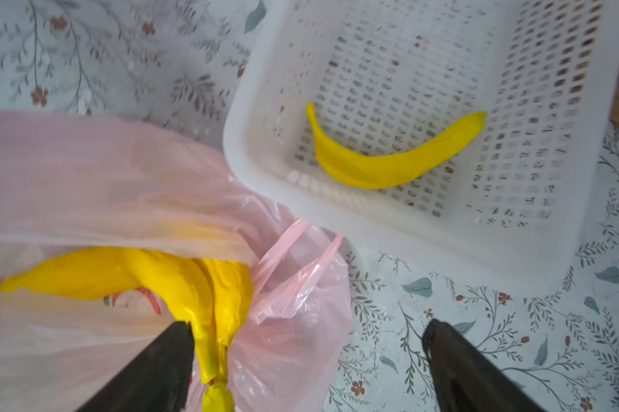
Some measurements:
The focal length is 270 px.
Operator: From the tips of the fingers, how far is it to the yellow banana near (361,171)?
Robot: 20.2 centimeters
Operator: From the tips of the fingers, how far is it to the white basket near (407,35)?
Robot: 32.6 centimeters
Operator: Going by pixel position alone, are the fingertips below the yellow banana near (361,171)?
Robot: yes
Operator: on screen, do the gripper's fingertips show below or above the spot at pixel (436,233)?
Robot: below
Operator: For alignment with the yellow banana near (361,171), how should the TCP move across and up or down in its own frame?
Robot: 5.0 centimeters to the right, 2.6 centimeters down
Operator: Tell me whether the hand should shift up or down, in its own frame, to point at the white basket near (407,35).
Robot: up
